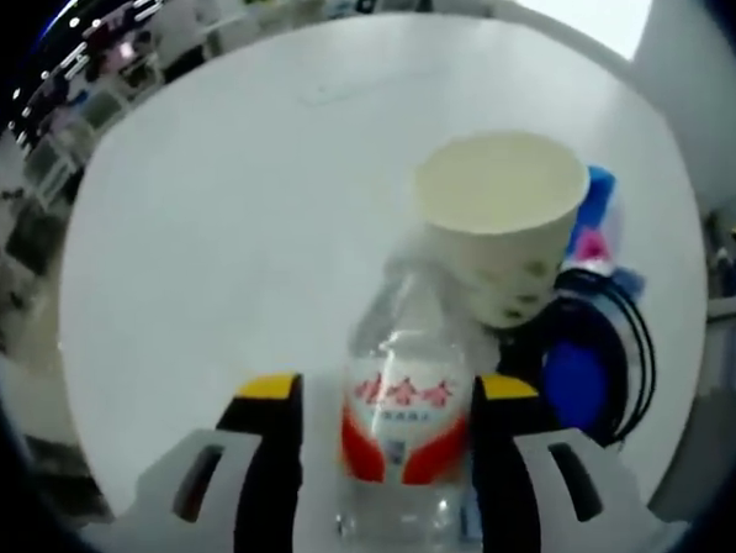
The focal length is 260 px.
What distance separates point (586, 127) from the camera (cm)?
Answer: 26.2 cm.
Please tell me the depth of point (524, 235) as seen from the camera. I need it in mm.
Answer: 65 mm.
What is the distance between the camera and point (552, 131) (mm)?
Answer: 243 mm.
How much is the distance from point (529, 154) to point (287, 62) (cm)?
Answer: 49.1 cm.
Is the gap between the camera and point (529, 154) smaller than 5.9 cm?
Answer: No.
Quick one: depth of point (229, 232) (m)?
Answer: 0.182 m.
